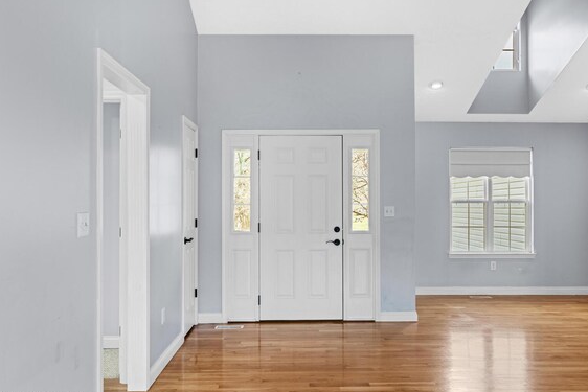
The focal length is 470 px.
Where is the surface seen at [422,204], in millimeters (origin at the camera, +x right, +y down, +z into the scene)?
(1832, 120, 6667)

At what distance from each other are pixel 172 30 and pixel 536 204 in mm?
5431

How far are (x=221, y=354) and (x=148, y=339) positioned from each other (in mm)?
901

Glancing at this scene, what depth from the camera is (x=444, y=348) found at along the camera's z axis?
4.23m

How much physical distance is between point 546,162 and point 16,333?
22.4ft

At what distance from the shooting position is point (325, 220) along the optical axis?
17.1 ft

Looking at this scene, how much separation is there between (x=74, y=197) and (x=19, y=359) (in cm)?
77

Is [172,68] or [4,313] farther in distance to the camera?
[172,68]

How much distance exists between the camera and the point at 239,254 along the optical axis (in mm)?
5246

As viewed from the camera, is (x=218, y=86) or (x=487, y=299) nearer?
(x=218, y=86)

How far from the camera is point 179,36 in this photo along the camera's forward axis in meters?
4.40

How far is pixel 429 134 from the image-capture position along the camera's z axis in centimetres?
668

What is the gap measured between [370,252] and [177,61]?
2.83 meters

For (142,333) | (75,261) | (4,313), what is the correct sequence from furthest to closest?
(142,333) → (75,261) → (4,313)

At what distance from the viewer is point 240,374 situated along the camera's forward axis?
3.63 m

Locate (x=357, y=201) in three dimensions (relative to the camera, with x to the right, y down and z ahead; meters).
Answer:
(0.71, 0.06, 5.24)

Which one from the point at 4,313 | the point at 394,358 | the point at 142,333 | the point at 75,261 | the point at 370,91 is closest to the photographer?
the point at 4,313

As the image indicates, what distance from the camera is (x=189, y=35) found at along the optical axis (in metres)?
4.85

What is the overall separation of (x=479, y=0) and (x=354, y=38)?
1326mm

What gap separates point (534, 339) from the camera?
448 cm

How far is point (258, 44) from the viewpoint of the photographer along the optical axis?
5258 mm

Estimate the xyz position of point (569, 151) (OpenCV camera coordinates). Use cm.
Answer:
(395, -64, 665)

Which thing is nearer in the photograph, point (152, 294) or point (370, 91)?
point (152, 294)
